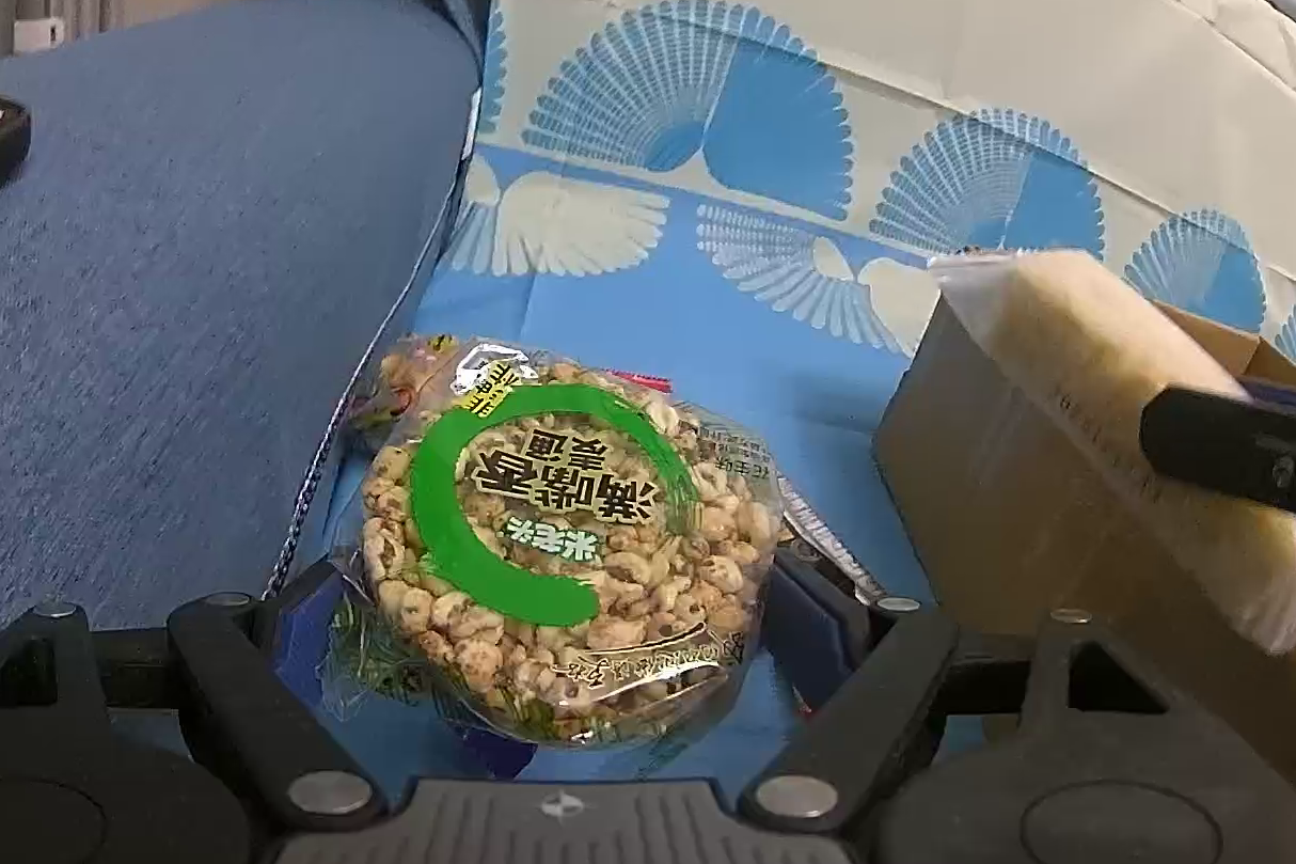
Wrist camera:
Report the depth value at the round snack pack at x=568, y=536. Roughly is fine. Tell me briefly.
Roughly 14 cm.
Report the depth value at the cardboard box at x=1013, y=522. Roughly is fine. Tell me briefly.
Roughly 28 cm.
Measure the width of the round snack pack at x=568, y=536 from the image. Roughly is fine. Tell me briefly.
About 7 cm, judging by the image.
